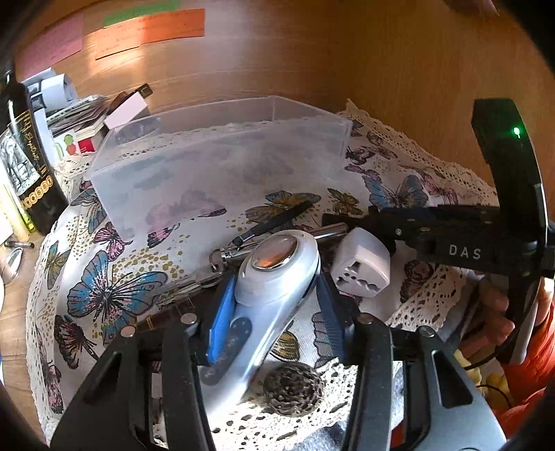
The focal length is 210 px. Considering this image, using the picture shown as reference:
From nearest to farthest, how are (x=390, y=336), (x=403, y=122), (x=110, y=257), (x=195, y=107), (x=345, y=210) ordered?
(x=390, y=336) → (x=110, y=257) → (x=345, y=210) → (x=195, y=107) → (x=403, y=122)

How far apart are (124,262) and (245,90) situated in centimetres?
39.1

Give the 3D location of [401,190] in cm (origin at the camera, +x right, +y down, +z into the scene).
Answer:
(15.8, -4.3, 23.8)

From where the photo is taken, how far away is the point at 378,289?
0.123 m

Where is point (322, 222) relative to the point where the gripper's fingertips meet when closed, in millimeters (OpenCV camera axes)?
(41, -36, 60)

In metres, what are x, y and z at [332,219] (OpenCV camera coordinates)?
(0.051, -0.005, 0.193)

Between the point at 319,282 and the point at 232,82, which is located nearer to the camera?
the point at 319,282

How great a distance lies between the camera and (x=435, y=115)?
259 millimetres

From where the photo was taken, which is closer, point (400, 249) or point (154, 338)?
point (154, 338)

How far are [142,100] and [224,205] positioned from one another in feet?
0.771

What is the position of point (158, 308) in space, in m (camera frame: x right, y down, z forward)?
(-0.081, 0.057, 0.119)

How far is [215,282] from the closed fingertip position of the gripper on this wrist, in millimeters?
43

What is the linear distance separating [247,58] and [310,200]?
13.39 inches

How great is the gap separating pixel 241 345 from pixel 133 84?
42.3 cm

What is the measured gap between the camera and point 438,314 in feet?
0.383

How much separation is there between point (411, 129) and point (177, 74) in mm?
448

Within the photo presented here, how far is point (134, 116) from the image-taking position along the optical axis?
0.789 feet

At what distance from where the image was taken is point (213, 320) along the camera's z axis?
0.076 metres

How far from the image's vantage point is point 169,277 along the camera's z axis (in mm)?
139

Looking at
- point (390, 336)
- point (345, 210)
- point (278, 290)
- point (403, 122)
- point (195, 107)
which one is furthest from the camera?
point (403, 122)

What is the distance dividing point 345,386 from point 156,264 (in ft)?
0.508

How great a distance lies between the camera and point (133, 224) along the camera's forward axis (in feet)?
0.499

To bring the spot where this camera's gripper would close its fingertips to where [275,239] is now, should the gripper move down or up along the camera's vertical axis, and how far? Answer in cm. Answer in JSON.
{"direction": "up", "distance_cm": 2.6}

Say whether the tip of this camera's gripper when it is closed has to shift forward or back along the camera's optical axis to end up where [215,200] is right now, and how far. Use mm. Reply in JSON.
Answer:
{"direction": "forward", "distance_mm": 58}

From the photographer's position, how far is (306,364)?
0.099 m

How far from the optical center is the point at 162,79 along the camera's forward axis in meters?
0.278

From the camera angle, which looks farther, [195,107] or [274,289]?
[195,107]
